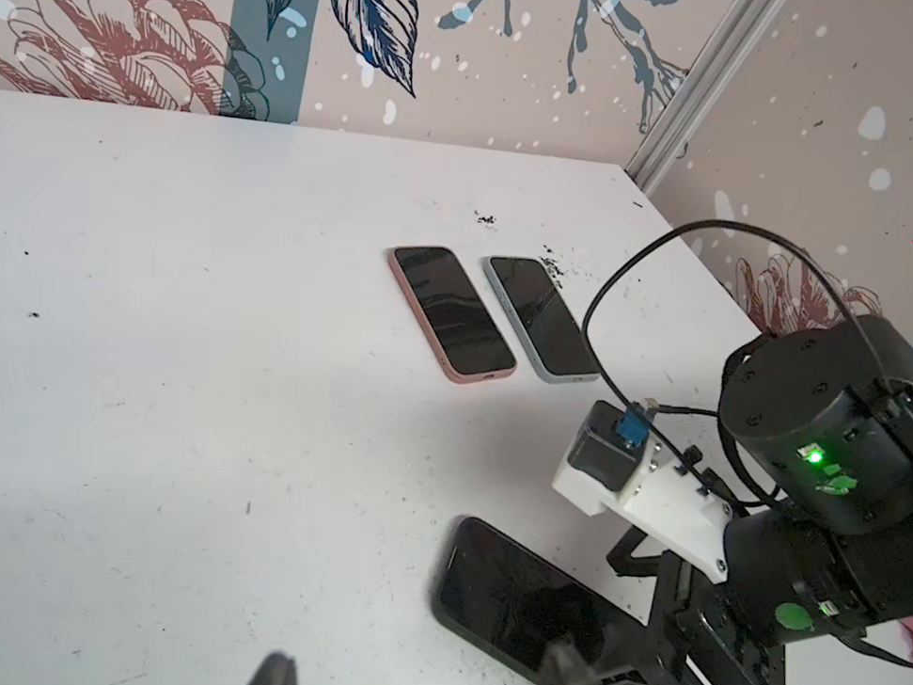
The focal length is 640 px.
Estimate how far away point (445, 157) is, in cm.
78.4
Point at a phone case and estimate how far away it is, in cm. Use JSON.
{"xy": [466, 379], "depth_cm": 53.5}
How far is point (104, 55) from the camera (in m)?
0.594
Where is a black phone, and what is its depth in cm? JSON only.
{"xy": [511, 602], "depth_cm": 41.2}
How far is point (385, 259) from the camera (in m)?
0.609
